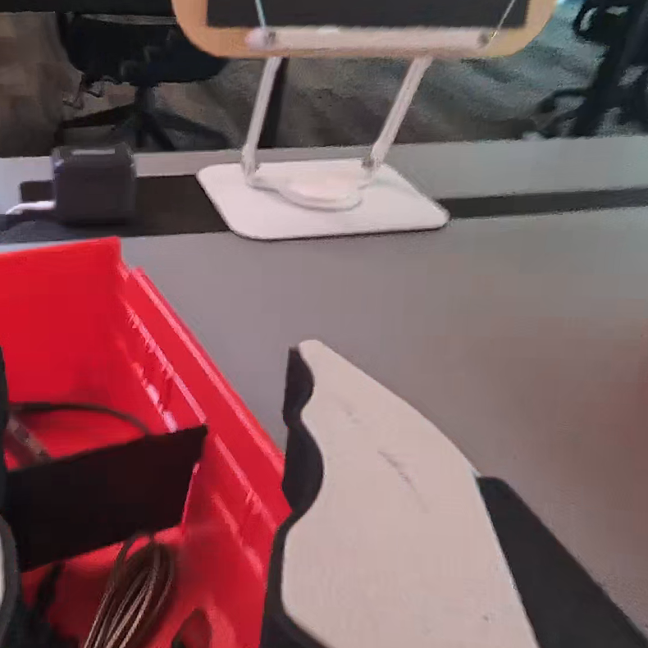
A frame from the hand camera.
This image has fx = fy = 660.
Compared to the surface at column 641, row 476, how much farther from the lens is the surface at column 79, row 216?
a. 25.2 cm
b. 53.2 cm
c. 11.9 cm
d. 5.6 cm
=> c
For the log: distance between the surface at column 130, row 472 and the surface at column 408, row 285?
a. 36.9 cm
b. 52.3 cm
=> a
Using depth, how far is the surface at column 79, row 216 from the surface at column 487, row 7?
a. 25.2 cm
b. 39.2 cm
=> b
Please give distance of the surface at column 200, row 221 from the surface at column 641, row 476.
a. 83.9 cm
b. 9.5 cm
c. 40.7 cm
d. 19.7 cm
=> c
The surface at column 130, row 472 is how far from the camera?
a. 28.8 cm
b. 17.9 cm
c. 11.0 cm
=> a
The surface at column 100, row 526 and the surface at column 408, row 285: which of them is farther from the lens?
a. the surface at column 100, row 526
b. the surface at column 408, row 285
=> b
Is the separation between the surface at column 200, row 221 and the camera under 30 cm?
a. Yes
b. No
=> b
